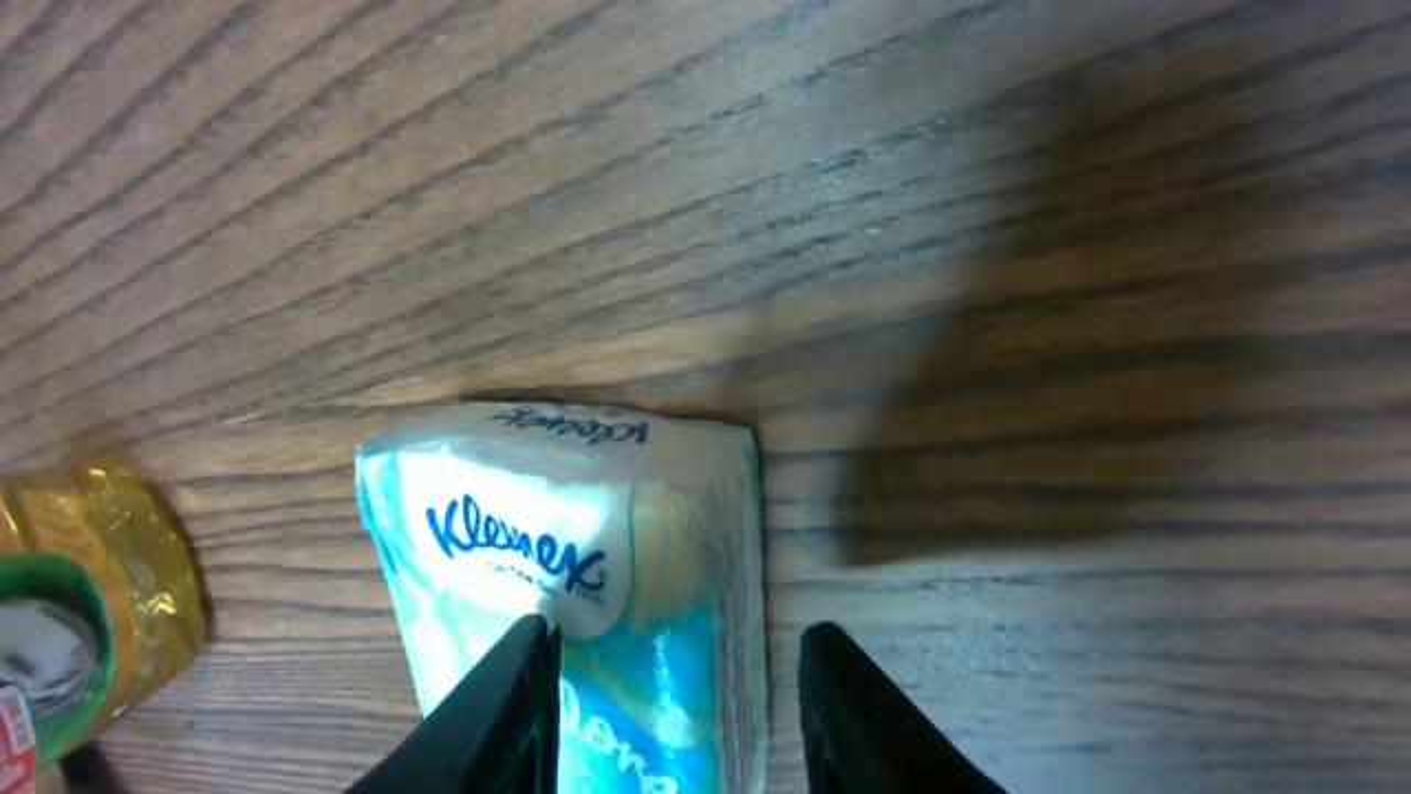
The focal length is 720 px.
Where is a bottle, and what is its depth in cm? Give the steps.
Location: (104, 627)
Edge pixels: (104, 464), (104, 726)
Size in the image = 726 - 464 = 262 px
True size ≈ 5.7 cm
Distance from the camera = focal length * true size / size in the image = 720 * 5.7 / 262 = 15.7 cm
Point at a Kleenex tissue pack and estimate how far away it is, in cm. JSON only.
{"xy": [561, 510], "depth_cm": 9.0}
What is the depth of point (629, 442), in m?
0.097
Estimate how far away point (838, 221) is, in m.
0.090
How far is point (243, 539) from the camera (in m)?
0.155
